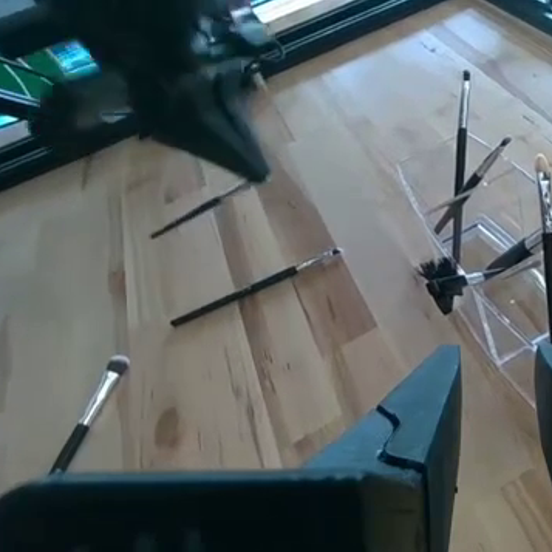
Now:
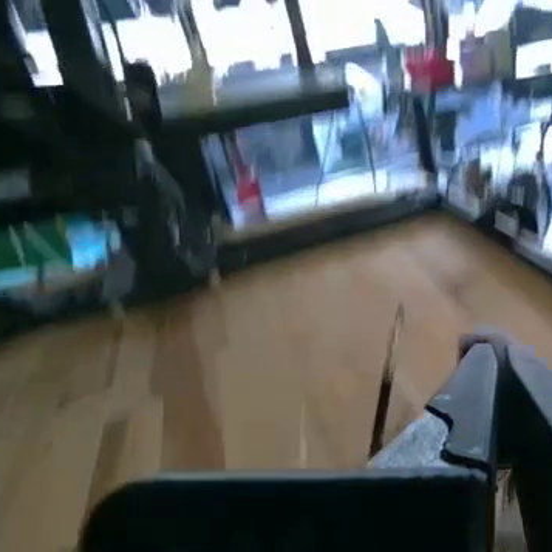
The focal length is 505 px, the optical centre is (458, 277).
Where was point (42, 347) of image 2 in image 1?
[126, 159]
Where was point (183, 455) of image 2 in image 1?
[289, 226]
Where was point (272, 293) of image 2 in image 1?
[318, 90]
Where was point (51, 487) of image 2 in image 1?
[194, 258]
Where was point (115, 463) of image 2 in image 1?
[236, 237]
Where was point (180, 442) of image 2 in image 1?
[283, 218]
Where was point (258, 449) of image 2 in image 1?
[350, 216]
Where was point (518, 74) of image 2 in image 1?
out of view
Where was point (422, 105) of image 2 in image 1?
out of view
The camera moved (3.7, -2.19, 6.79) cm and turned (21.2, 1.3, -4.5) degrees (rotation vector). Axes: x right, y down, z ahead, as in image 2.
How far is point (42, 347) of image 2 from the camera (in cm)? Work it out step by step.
Same point in image 1: (126, 159)
Lens distortion: too large to triangulate
Depth ≈ 51.6 cm
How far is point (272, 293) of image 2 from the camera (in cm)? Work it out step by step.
Same point in image 1: (318, 90)
Lens distortion: small
Corrected for the turn = (318, 90) rotated by (-21.2, -1.3, 4.5) degrees = (322, 274)
Disparity in x = 322 − 272 = 50 px
Pixels from centre = 322 − 458 = -136 px
Depth = (focal length × move right − pixels from centre × move ahead) / disparity = (505 × 3.7 − (-136) × 6.79) / 50 = (1868.5 − (-923.44)) / 50 = 2791.94 / 50 = 55.8 cm
